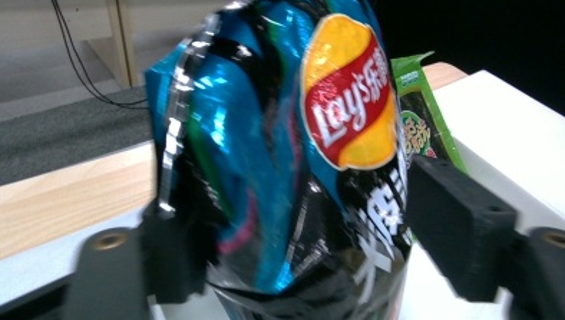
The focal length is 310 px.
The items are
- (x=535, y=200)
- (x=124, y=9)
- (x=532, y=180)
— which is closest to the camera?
(x=535, y=200)

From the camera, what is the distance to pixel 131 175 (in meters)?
0.277

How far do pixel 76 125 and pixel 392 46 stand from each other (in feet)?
4.660

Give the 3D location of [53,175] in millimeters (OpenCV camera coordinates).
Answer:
(-193, 13, 262)

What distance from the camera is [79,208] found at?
24.5 centimetres

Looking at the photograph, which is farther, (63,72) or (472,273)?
(63,72)

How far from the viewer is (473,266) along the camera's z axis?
6.9 centimetres

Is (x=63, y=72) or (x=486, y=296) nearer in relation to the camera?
(x=486, y=296)

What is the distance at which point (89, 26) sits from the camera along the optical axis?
3.580 ft

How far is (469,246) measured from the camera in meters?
0.069

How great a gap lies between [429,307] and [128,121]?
51.67 inches

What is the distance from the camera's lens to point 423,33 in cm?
135.2

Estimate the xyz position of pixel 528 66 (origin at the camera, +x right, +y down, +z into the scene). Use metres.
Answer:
(0.883, -0.335, 1.098)

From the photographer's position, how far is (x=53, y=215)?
0.237m

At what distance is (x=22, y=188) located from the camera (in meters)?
0.249

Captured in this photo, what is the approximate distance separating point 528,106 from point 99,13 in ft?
4.194

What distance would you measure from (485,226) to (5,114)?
5.143 feet

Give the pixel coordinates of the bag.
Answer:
(288, 157)
